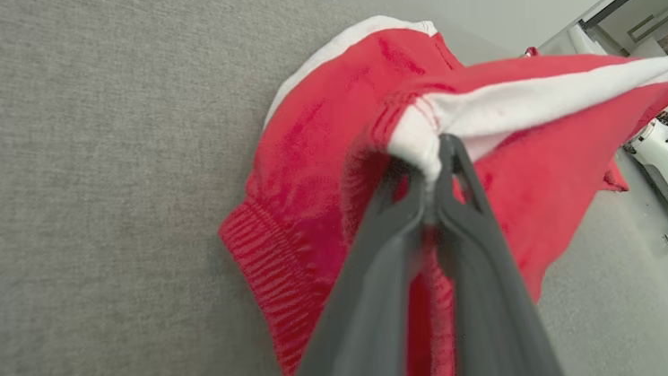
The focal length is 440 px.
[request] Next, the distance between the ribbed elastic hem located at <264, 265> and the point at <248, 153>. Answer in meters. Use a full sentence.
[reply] Going straight from the ribbed elastic hem located at <264, 265> to the point at <248, 153> covers 0.055 meters.
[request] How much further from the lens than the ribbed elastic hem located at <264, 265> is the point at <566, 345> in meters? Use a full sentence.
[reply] Along the optical axis, the point at <566, 345> lies beyond the ribbed elastic hem located at <264, 265> by 0.124 meters.
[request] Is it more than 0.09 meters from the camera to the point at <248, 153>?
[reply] yes
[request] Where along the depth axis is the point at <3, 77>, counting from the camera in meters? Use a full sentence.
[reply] Seen from the camera, the point at <3, 77> lies at a depth of 0.158 meters.
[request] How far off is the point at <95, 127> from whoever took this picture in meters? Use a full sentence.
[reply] In this image, the depth of the point at <95, 127> is roughly 0.169 meters.
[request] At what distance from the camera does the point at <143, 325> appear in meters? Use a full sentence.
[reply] In camera coordinates, the point at <143, 325> has a depth of 0.152 meters.
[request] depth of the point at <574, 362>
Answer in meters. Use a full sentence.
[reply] The camera is separated from the point at <574, 362> by 0.292 meters.
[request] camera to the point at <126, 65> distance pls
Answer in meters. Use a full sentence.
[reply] Relative to the camera, the point at <126, 65> sits at a depth of 0.188 meters.
